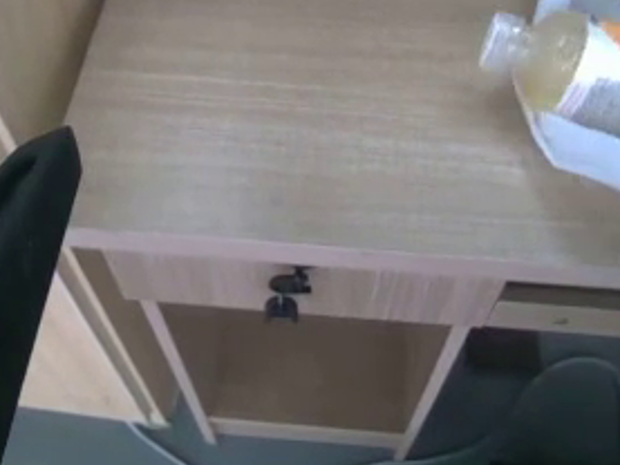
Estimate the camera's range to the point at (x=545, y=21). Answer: 18.7 in
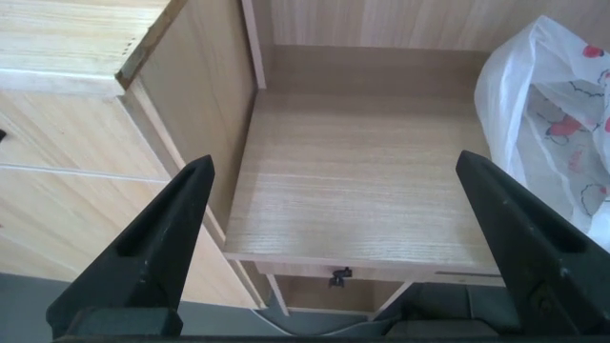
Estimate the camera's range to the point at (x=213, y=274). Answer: 26.2 in
